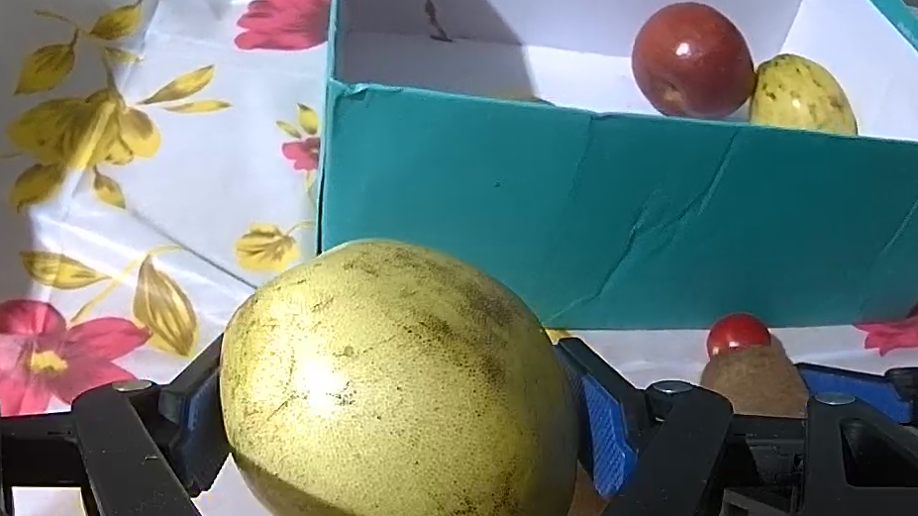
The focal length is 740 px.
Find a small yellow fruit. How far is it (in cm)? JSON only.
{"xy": [801, 99], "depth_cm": 34.1}
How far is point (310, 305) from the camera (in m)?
0.108
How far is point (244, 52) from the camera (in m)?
0.406
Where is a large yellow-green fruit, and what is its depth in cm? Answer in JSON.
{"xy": [399, 394], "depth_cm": 9.6}
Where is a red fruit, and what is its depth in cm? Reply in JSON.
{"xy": [693, 58], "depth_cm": 35.0}
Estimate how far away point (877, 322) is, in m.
0.298
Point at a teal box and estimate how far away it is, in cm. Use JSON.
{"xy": [647, 203], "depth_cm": 23.5}
